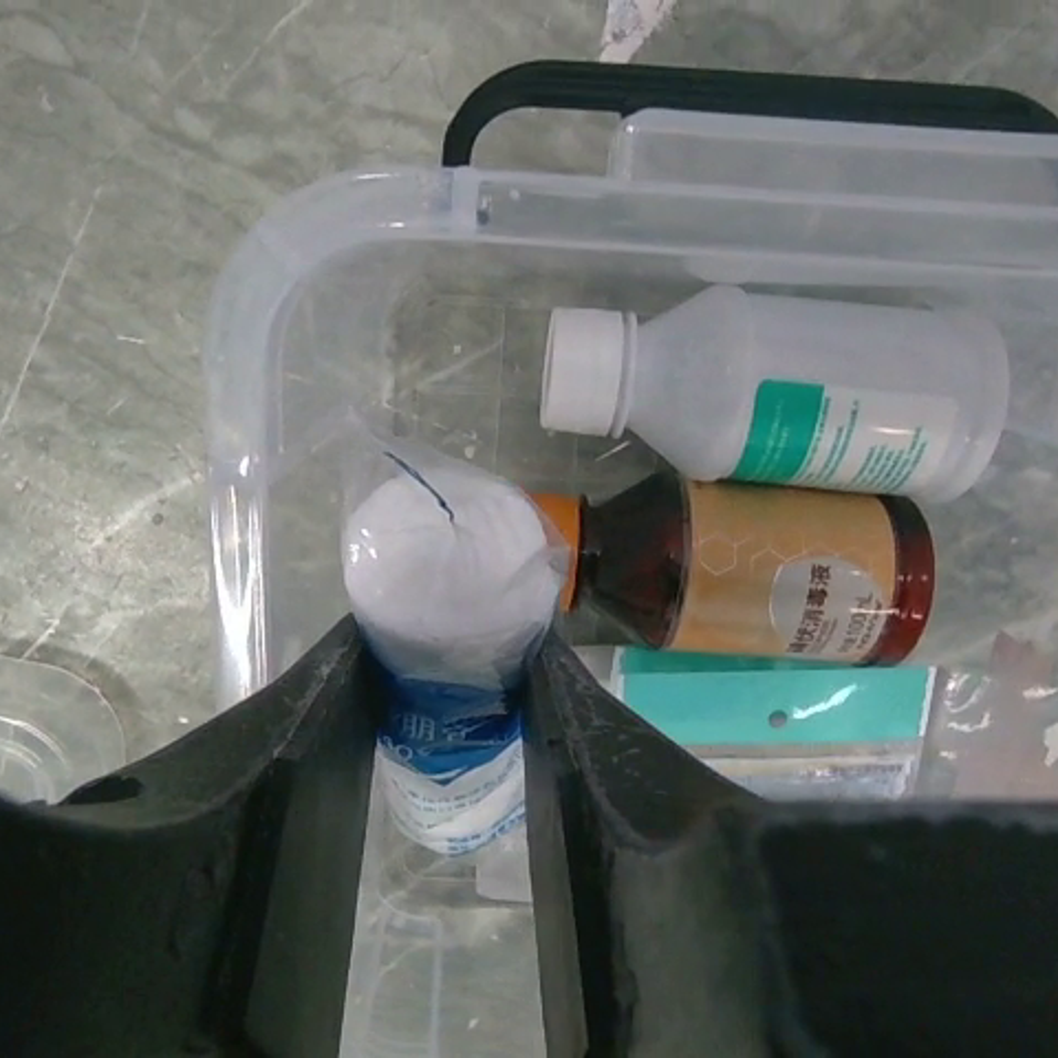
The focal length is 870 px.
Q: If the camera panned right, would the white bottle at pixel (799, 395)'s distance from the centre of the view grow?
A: No
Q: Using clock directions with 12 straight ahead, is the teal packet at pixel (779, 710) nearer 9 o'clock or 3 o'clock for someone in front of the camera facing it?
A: 9 o'clock
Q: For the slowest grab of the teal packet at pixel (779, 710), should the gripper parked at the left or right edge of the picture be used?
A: Left
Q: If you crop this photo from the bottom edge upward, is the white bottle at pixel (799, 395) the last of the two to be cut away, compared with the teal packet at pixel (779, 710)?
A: Yes
